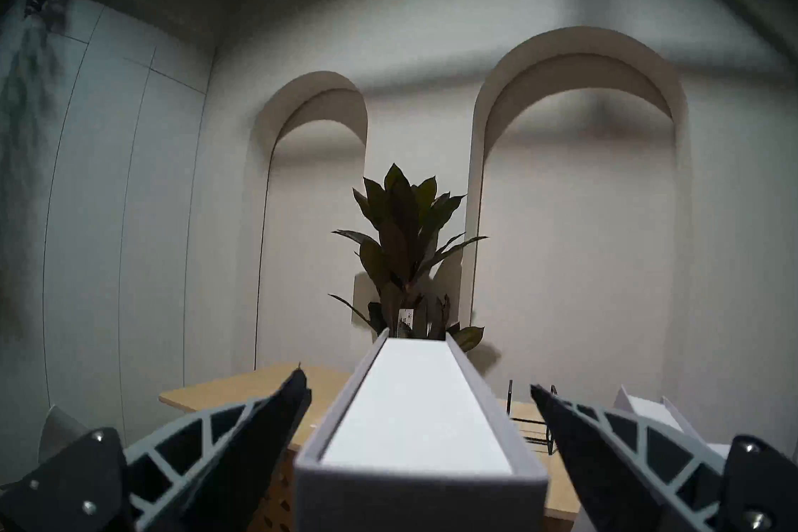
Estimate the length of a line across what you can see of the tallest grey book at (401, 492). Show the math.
True size ≈ 5.0 cm
Opposite edges: (294, 492), (546, 492)
Size in the image = 546 − 294 = 252 px
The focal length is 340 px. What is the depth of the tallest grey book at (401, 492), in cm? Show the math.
Depth = focal length × true size ÷ size in the image = 340 × 5.0 ÷ 252 = 6.7 cm
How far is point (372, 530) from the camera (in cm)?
6.4
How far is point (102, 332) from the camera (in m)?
1.510
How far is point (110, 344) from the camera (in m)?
1.551
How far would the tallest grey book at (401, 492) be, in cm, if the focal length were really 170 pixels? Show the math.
Depth = focal length × true size ÷ size in the image = 170 × 5.0 ÷ 252 = 3.4 cm
